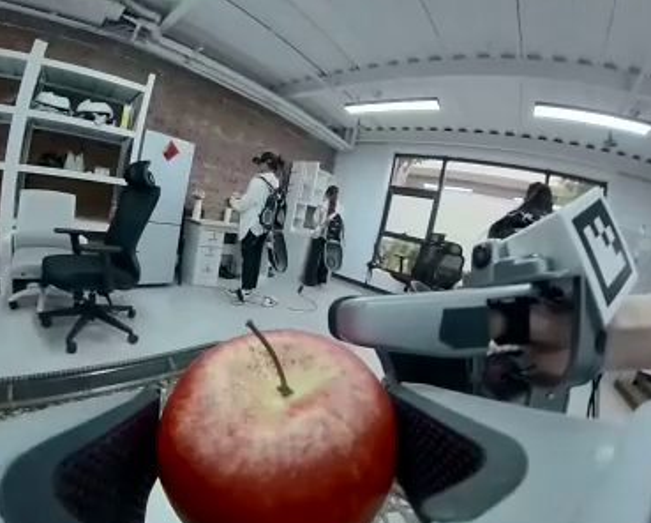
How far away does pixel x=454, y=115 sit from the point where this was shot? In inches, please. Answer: 141.7 inches.
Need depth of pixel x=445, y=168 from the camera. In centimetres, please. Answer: It's 457.1 centimetres away.
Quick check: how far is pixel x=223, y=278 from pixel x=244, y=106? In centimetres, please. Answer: Roughly 247.4 centimetres in a straight line.
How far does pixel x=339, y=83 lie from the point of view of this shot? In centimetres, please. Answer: Approximately 302.2 centimetres.
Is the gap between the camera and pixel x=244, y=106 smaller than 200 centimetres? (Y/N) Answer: N
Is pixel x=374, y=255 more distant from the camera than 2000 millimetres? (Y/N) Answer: Y
